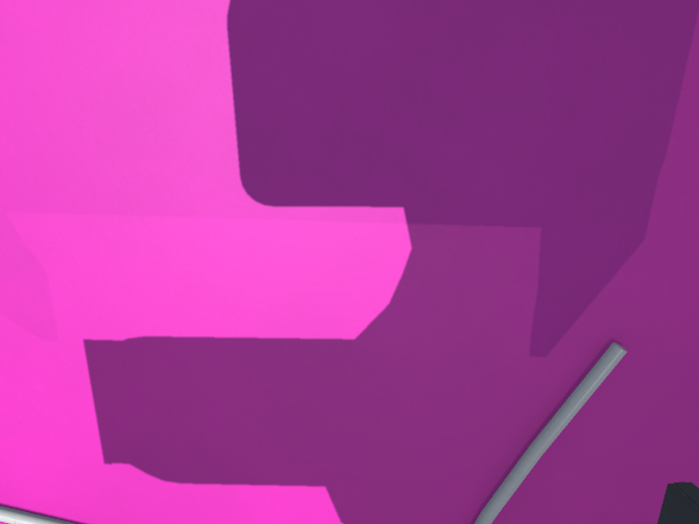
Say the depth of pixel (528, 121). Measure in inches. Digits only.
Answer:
4.1
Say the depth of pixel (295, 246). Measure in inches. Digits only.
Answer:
4.4
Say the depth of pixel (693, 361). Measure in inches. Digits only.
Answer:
4.8
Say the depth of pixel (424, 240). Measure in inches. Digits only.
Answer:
4.4
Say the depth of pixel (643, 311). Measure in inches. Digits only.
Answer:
4.7
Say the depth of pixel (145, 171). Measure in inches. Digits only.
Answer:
4.2
